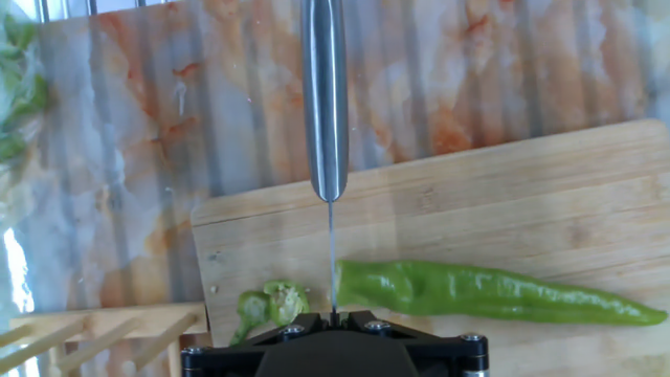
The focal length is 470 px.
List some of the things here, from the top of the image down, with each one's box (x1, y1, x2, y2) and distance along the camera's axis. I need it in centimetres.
- green leafy vegetable: [0, 9, 48, 162]; 35.0 cm
- wooden cutting board: [193, 120, 670, 377]; 32.5 cm
- green chili pepper: [336, 261, 668, 326]; 31.4 cm
- green chili pepper: [264, 280, 310, 327]; 33.5 cm
- green chili pepper: [230, 291, 270, 346]; 33.7 cm
- wooden dish rack: [0, 303, 208, 377]; 35.5 cm
- green pepper stem piece: [229, 321, 252, 347]; 34.4 cm

